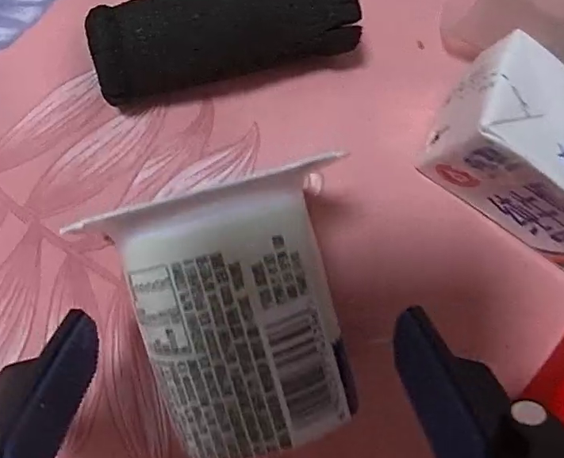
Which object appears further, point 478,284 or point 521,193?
point 478,284

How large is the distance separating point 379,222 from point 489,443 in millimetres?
91

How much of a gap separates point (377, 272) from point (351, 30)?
76mm

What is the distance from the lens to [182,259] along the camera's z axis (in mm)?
95

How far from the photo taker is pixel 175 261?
0.095 m

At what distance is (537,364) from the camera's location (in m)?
0.150

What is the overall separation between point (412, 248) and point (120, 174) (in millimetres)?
95

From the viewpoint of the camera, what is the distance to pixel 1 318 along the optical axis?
13.2 centimetres

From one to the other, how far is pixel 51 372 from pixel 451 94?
5.45 inches

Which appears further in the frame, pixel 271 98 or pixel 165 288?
pixel 271 98

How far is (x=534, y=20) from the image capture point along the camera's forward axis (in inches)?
5.65

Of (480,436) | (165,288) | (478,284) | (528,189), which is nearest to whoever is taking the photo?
(480,436)

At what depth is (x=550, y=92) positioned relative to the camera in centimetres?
11.6

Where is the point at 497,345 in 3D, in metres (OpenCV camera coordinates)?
(0.072, 0.040, 0.149)

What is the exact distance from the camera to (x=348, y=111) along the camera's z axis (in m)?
0.158

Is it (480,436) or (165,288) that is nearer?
(480,436)

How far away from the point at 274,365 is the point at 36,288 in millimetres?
82

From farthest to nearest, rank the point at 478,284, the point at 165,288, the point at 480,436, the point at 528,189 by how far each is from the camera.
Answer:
the point at 478,284 > the point at 528,189 > the point at 165,288 > the point at 480,436

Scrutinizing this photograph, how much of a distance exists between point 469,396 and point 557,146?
2.91 inches

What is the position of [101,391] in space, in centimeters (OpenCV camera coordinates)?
(-5.3, 5.0, 13.3)

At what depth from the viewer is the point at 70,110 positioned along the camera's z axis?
0.473 feet

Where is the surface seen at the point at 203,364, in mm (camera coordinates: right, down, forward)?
(-16, 28, 96)

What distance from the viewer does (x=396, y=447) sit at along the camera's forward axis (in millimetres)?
138
